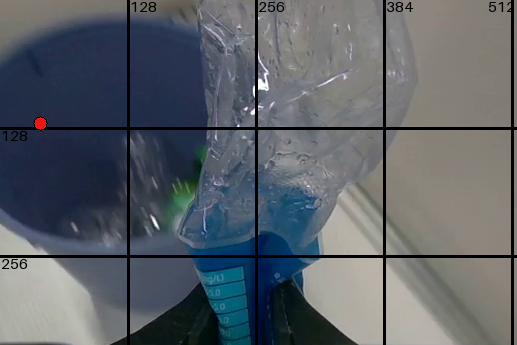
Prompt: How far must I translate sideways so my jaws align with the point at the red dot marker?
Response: left by 22.1 cm

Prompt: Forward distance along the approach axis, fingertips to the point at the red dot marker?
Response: 25.2 cm

